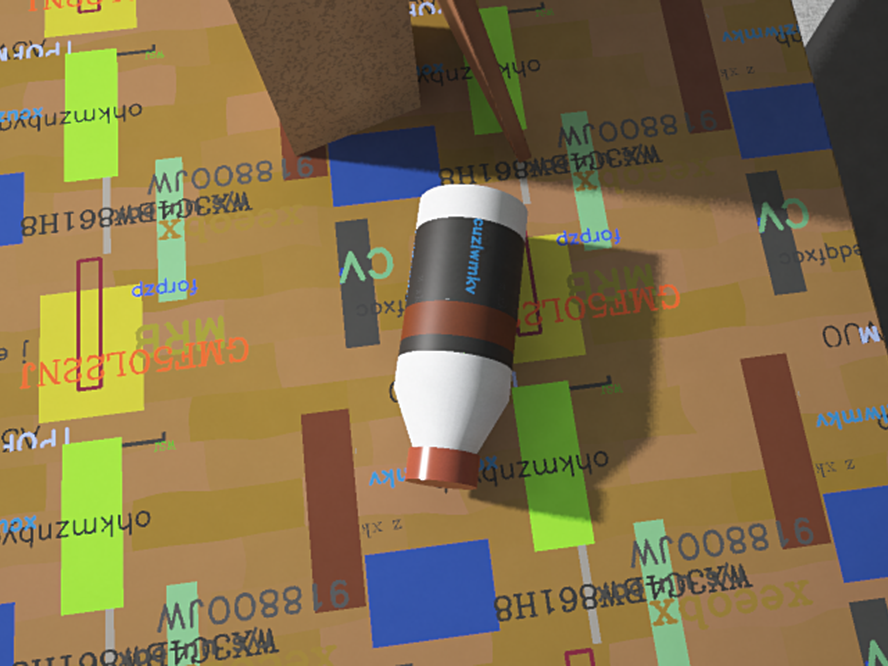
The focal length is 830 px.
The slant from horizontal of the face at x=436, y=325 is 20°.
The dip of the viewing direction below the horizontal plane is 74°.
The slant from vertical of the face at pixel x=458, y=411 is 62°.
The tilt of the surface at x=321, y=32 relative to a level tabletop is 90°.
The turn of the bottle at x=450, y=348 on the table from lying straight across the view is 83°.
